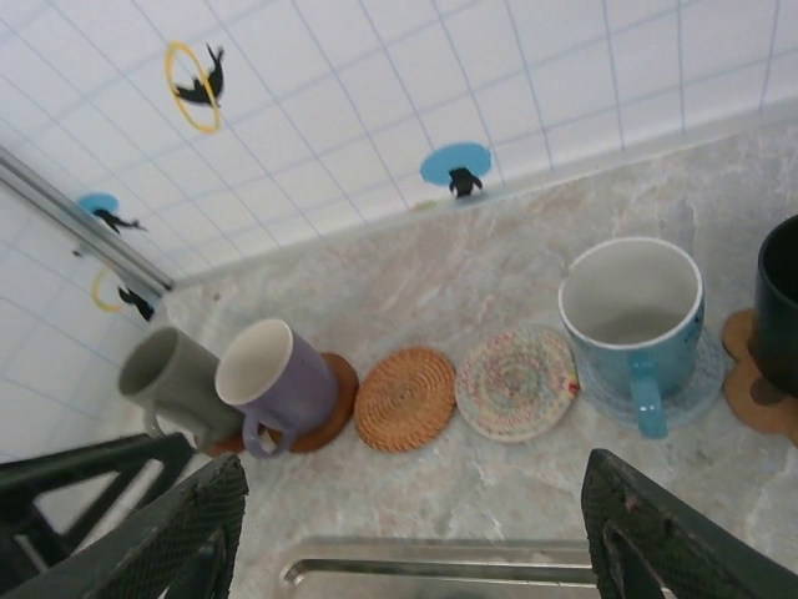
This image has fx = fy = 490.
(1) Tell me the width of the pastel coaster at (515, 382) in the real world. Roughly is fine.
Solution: Around 10 centimetres.
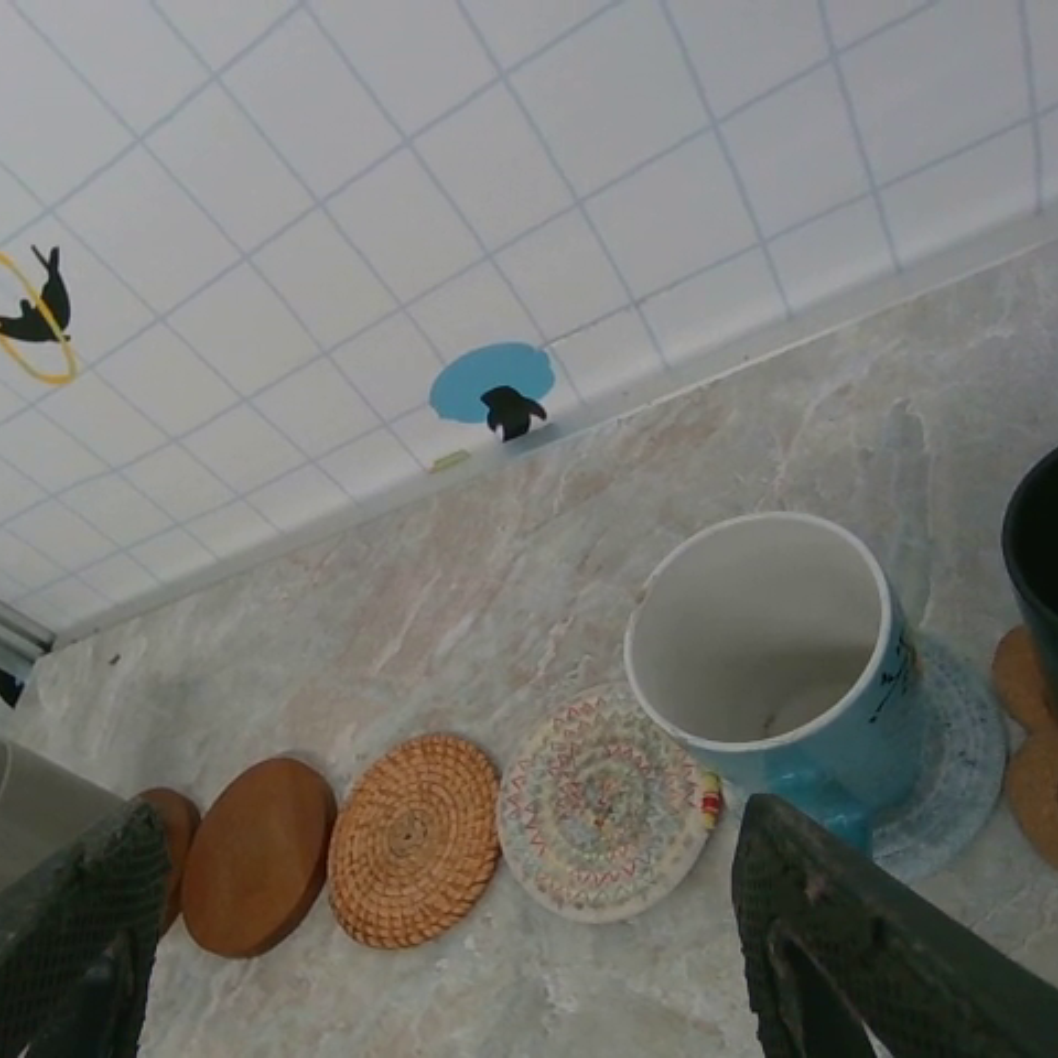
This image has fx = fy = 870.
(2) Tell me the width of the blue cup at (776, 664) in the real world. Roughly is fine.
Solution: Around 9 centimetres.
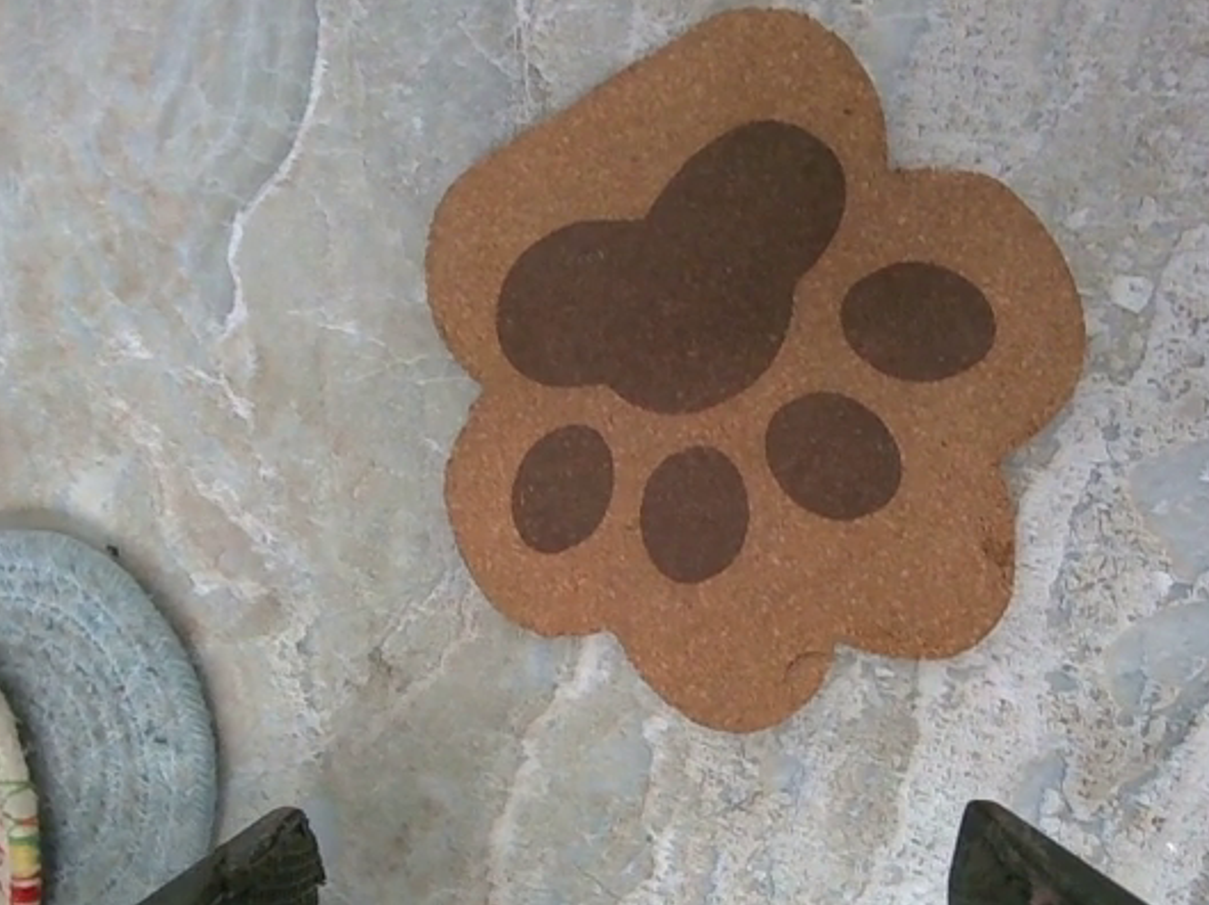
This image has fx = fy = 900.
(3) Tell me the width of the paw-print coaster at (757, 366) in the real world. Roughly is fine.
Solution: Around 12 centimetres.
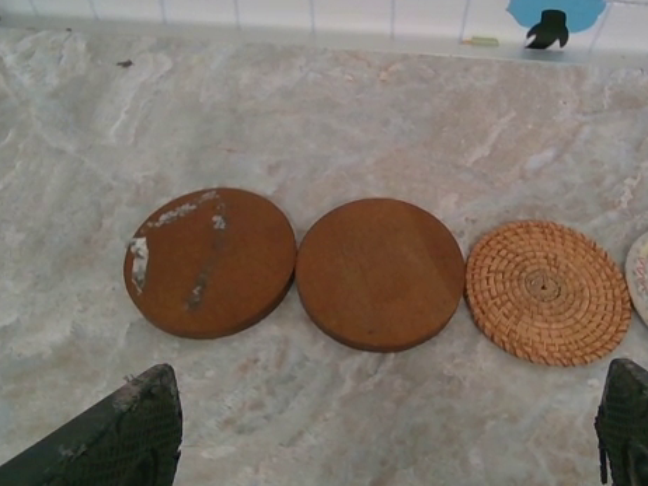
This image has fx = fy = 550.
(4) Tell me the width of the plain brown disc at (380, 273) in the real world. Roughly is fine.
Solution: Around 11 centimetres.
